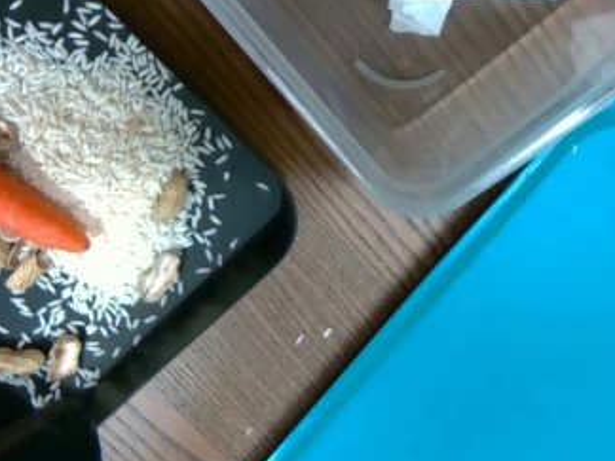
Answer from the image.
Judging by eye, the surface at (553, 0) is 24.7 cm from the camera.
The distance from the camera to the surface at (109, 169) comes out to 27.2 cm.
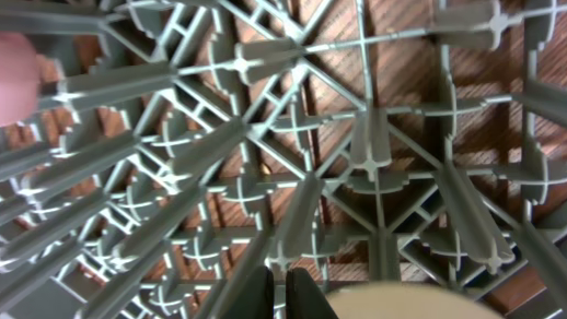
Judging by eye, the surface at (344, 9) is 18.5 cm from the camera.
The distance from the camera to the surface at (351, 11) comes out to 18.5 cm.
